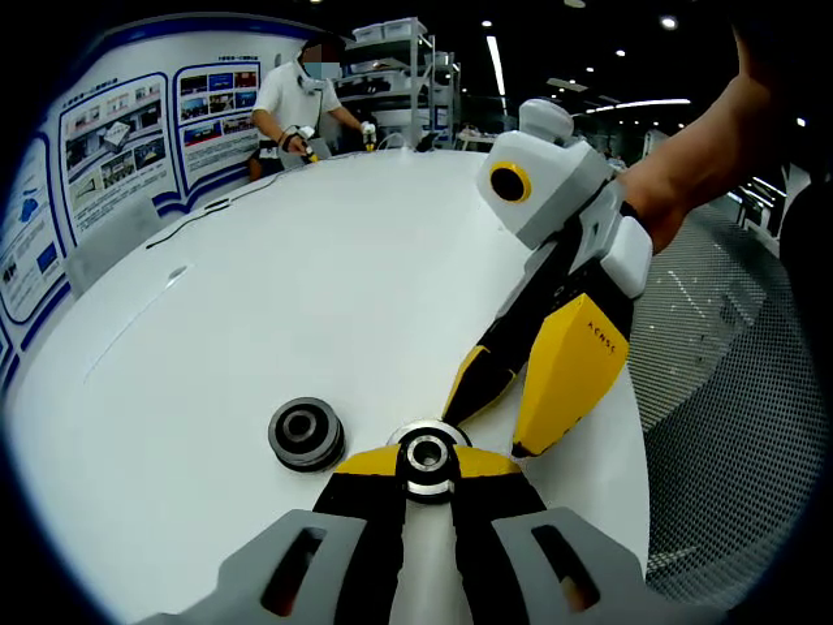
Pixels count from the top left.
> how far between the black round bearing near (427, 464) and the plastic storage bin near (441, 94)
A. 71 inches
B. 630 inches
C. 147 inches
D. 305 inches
C.
